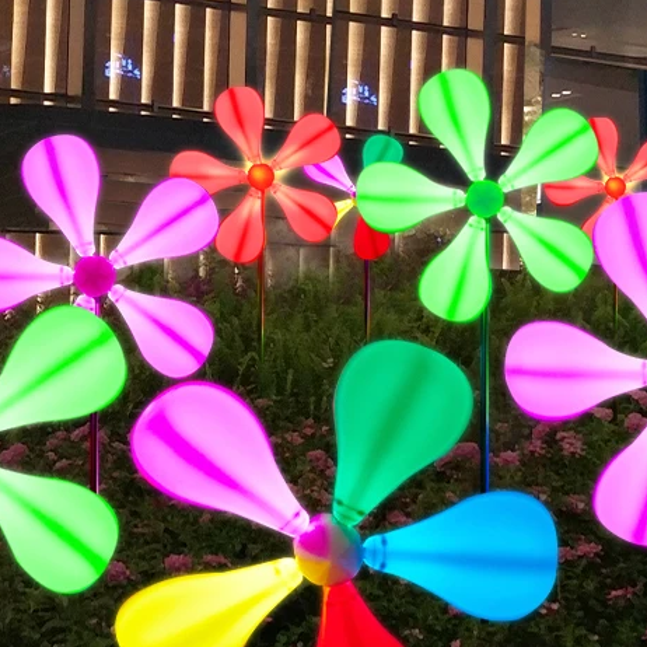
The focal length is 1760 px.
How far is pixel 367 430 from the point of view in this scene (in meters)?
2.29

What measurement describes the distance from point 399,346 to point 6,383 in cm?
88

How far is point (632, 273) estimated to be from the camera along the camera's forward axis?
11.1ft

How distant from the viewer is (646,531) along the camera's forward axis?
3.22m

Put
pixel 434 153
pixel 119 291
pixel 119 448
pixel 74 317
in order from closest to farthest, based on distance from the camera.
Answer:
pixel 74 317, pixel 119 291, pixel 119 448, pixel 434 153

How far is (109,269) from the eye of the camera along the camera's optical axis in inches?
186

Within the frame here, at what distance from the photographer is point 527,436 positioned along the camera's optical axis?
20.2 feet

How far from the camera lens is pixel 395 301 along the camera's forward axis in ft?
25.7

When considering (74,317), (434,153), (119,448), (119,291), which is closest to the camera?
(74,317)

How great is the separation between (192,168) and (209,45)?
6275 millimetres

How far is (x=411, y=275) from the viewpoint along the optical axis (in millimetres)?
8934

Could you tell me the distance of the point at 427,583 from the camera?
233cm

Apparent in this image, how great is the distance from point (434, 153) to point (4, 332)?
13.6 feet

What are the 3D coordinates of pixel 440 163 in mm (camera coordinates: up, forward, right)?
(1006, 11099, 734)

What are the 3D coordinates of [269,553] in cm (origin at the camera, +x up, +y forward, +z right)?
(-69, 527, -16)

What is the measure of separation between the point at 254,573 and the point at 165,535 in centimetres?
309

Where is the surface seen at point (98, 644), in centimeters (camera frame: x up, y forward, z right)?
(-83, 455, -58)

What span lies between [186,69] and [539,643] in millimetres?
8265

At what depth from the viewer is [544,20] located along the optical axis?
43.6 feet

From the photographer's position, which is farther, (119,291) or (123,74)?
(123,74)

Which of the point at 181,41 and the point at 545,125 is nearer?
the point at 545,125

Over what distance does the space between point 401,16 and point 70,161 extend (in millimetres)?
8763

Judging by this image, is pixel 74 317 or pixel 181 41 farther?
pixel 181 41
